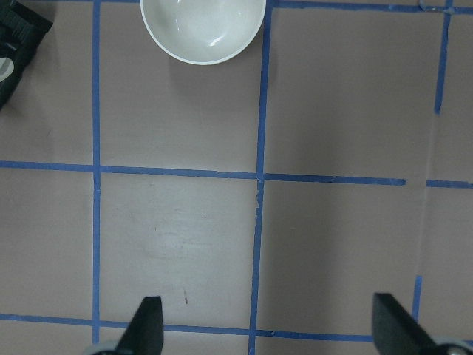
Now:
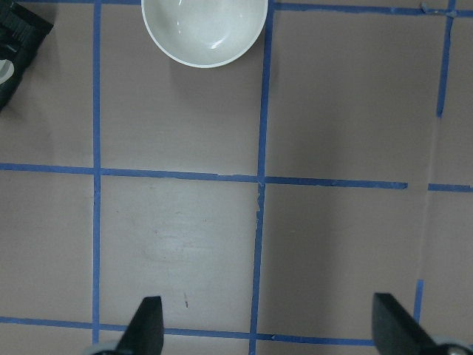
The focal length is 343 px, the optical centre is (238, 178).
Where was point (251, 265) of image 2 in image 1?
[250, 261]
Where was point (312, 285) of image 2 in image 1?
[311, 282]
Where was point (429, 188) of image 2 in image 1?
[427, 185]
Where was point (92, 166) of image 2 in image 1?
[91, 163]
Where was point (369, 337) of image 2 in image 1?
[369, 334]
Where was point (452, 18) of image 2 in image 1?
[450, 15]
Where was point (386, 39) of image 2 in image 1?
[384, 36]
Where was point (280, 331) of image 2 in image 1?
[279, 328]
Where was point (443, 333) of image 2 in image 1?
[442, 332]
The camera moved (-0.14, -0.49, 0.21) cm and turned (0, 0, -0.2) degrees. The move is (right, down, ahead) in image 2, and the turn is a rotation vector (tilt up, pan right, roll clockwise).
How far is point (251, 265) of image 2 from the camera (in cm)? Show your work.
In image 1: (250, 261)
Lens distortion: small
Corrected for the turn = (250, 261) rotated by (0, 0, 0.2) degrees = (250, 261)
Parallax in y = 261 - 265 = -4 px, too small to triangulate
Depth: about 50.9 cm
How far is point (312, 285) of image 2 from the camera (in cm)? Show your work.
In image 1: (311, 282)
Lens distortion: small
Corrected for the turn = (311, 282) rotated by (0, 0, 0.2) degrees = (311, 282)
Parallax in y = 282 - 285 = -3 px, too small to triangulate
Depth: about 51.0 cm
